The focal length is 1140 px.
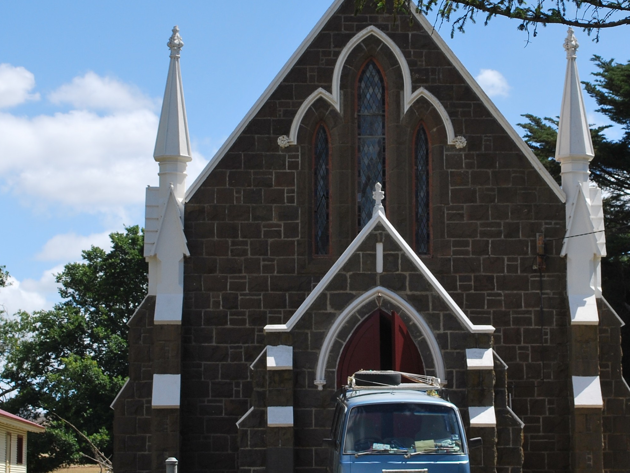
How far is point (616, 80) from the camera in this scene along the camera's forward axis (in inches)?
1584

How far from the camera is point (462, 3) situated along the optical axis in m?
11.5

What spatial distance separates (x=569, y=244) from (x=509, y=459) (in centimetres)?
436

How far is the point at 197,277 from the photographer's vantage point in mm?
20718

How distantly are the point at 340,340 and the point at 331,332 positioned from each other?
0.20 m

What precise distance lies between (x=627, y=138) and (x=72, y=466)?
99.8 ft

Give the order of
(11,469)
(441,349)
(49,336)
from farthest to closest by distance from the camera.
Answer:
(49,336), (11,469), (441,349)

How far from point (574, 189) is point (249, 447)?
24.9 ft

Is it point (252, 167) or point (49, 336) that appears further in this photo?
point (49, 336)

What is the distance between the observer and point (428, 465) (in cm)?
1385

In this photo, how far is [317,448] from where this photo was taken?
714 inches

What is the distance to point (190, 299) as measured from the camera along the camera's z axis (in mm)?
20642

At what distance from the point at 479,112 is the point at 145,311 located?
23.5 feet

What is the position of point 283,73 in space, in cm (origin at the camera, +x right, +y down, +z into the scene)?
(-60, -306, 2145)

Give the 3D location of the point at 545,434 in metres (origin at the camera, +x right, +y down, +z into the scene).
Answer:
(4.10, 3.53, 20.11)

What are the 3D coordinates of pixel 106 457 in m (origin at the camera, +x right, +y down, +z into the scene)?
(-8.99, 9.54, 50.17)

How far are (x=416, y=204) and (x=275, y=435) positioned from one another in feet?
18.3

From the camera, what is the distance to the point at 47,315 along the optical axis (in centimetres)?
5347

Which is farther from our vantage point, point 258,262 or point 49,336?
point 49,336

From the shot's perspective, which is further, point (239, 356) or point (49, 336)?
point (49, 336)

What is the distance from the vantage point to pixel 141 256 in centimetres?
4685

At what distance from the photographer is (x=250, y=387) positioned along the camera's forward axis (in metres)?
20.2

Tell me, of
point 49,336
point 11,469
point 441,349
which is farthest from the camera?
point 49,336
